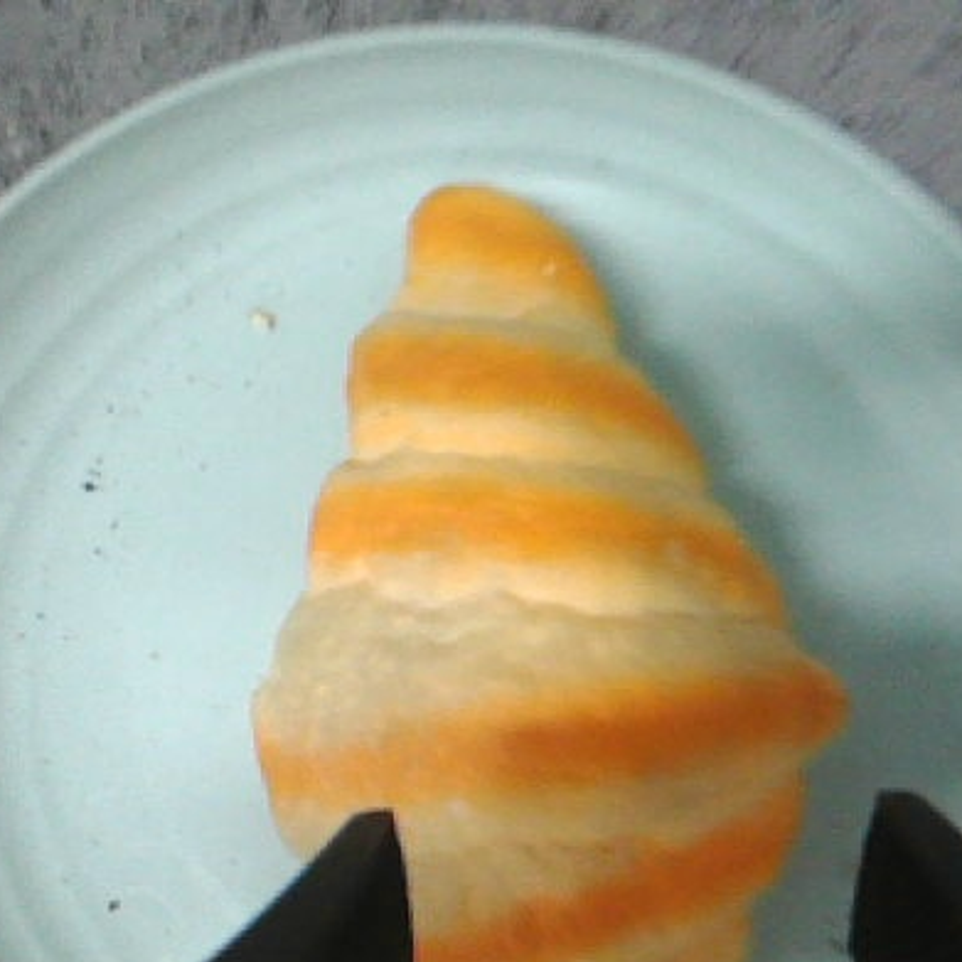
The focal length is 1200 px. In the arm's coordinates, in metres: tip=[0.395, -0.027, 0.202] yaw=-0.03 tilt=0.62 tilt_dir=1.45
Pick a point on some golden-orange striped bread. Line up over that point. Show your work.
Golden-orange striped bread: at (540, 658)
Where the gripper would land: (628, 891)
Error right in the picture: about -0.011 m
Error up in the picture: about 0.030 m
Picture right, in the arm's axes = (cos(yaw), sin(yaw)) = (cos(-0.03), sin(-0.03)) = (1.000, -0.030)
Picture up, in the arm's axes = (-sin(yaw), cos(yaw)) = (0.030, 1.000)
Move = error right * picture right + error up * picture up = -0.011 * (1.000, -0.030) + 0.030 * (0.030, 1.000) = (-0.010, 0.030) m
Goal = tip + move = (0.395, -0.027) + (-0.010, 0.030) = (0.385, 0.003) m
Length of the move = sqrt((-0.010)^2 + 0.030^2) = 0.032 m
Lined up to begin with (within 0.02 m)? 0.032 >= 0.02, so no
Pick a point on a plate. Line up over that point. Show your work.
Plate: at (97, 429)
Where the gripper would land: (628, 891)
Error right in the picture: about -0.087 m
Error up in the picture: about 0.079 m
Picture right, in the arm's axes = (cos(yaw), sin(yaw)) = (cos(-0.03), sin(-0.03)) = (1.000, -0.030)
Picture up, in the arm's axes = (-sin(yaw), cos(yaw)) = (0.030, 1.000)
Move = error right * picture right + error up * picture up = -0.087 * (1.000, -0.030) + 0.079 * (0.030, 1.000) = (-0.085, 0.082) m
Goal = tip + move = (0.395, -0.027) + (-0.085, 0.082) = (0.310, 0.055) m
Length of the move = sqrt((-0.085)^2 + 0.082^2) = 0.118 m
Lined up to begin with (within 0.02 m)? 0.118 >= 0.02, so no
